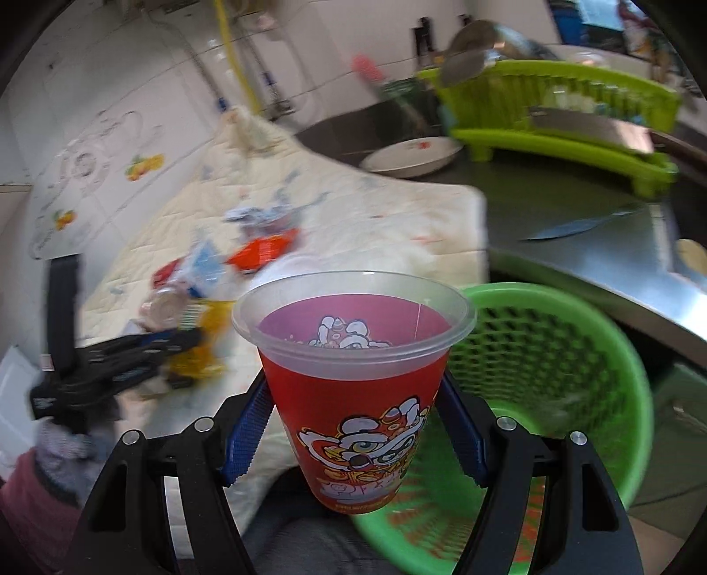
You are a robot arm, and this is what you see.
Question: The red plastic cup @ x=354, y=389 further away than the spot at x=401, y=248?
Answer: No

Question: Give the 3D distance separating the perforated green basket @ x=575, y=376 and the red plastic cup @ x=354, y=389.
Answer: They're about 279mm apart.

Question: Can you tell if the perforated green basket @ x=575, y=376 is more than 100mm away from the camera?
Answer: Yes

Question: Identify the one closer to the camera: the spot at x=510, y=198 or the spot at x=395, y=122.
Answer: That's the spot at x=510, y=198.

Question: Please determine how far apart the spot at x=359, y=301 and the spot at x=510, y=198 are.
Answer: Approximately 283mm.

